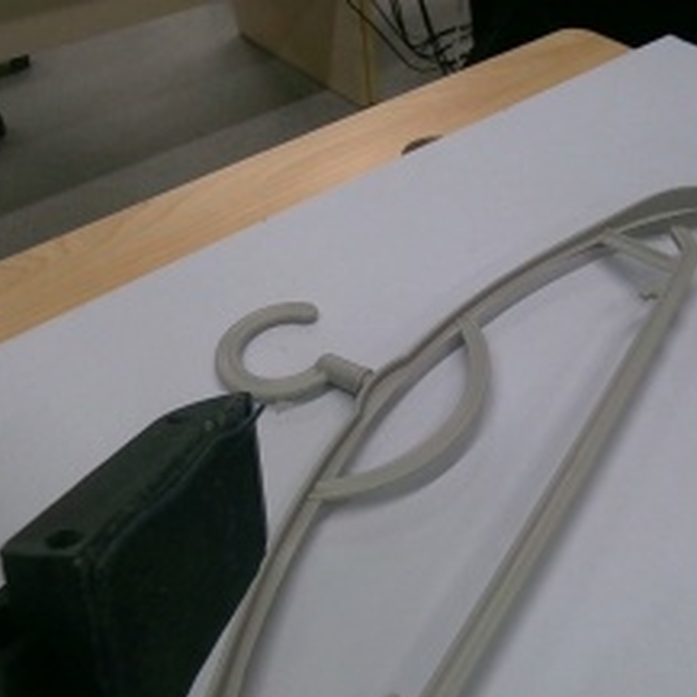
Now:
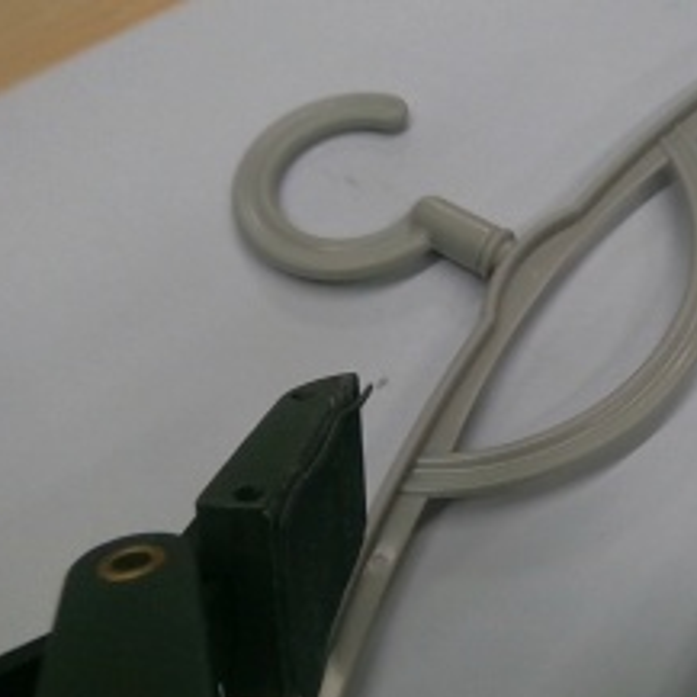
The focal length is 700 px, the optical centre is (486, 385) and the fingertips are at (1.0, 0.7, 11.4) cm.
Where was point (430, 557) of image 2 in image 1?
[322, 537]
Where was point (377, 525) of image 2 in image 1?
[292, 515]
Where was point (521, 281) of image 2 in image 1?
[376, 393]
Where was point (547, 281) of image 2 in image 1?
[390, 393]
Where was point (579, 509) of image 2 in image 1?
[407, 508]
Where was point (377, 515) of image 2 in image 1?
[292, 510]
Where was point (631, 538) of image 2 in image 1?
[434, 520]
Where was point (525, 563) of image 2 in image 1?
[375, 535]
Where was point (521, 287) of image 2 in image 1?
[375, 397]
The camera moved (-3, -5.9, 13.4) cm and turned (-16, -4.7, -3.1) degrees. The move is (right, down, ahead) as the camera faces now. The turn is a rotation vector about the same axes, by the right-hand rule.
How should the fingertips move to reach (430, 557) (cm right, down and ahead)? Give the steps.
Match in image 1: (322, 537)
Lens distortion: small
Without the rotation = (322, 537) rotated by (16, 4.7, 3.1) degrees = (382, 331)
Shift in y = 331 - 557 = -226 px
Pixels from centre = 331 - 385 = -54 px
Depth = (focal length * move down - pixels from centre * move ahead) / shift = (700 * (-5.9) - (-54) * 13.4) / (-226) = (-4130 - (-723.6)) / (-226) = -3406.4 / (-226) = 15.1 cm
Right of the camera = (x - centre x) * depth / focal length = (430 - 486) * 15.1 / 700 = -1.2 cm
Down from the camera = (y - centre y) * depth / focal length = (557 - 385) * 15.1 / 700 = 3.7 cm
From the fingertips = (right, down, depth) - fingertips = (-1.2, 3.7, 15.1) - (1.0, 0.7, 11.4) = (-2.2, 3.0, 3.7) cm
Would the fingertips close on that exact spot? no
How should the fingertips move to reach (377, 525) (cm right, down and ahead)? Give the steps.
Match in image 1: (292, 515)
Lens distortion: small
Without the rotation = (292, 515) rotated by (16, 4.7, 3.1) degrees = (353, 308)
Shift in y = 308 - 525 = -217 px
Pixels from centre = 308 - 385 = -77 px
Depth = (focal length * move down - pixels from centre * move ahead) / shift = (700 * (-5.9) - (-77) * 13.4) / (-217) = (-4130 - (-1031.8)) / (-217) = -3098.2 / (-217) = 14.3 cm
Right of the camera = (x - centre x) * depth / focal length = (377 - 486) * 14.3 / 700 = -2.2 cm
Down from the camera = (y - centre y) * depth / focal length = (525 - 385) * 14.3 / 700 = 2.9 cm
From the fingertips = (right, down, depth) - fingertips = (-2.2, 2.9, 14.3) - (1.0, 0.7, 11.4) = (-3.2, 2.2, 2.9) cm
Would the fingertips close on that exact spot? no
